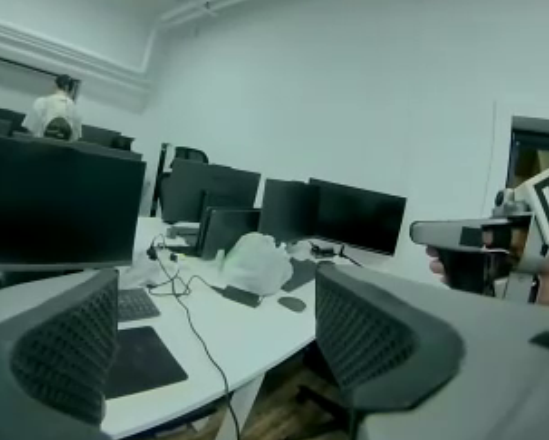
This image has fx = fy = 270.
Q1. Which lies at a shorter distance from the camera: the spot at pixel (125, 96) or the spot at pixel (269, 69)? Reply in plain English.
A1. For the spot at pixel (125, 96) versus the spot at pixel (269, 69), closer to the camera is the spot at pixel (269, 69).

Q2. The spot at pixel (113, 67) is how far from the camera (m)? Roughly is fine. Reply in plain English.
A2. The camera sees the spot at pixel (113, 67) at a depth of 2.4 m.

Q3. How far back from the lens is the spot at pixel (115, 47) (m)? Roughly is fine. Reply in plain English.
A3. The depth of the spot at pixel (115, 47) is 2.5 m.

Q4. Depth to the spot at pixel (276, 120), please. (in m) Roughly is fine. Reply in plain English.
A4. Looking through the camera, the spot at pixel (276, 120) is about 2.1 m away.

Q5. camera distance: the spot at pixel (216, 221) less than the spot at pixel (214, 44)? Yes or no?
A5. yes

Q6. Judging from the image, how far is the spot at pixel (125, 96) from the spot at pixel (115, 47) (m)? Roughly is fine. Reply in plain English.
A6. In the real scene, the spot at pixel (125, 96) and the spot at pixel (115, 47) are separated by 0.7 m, point to point.

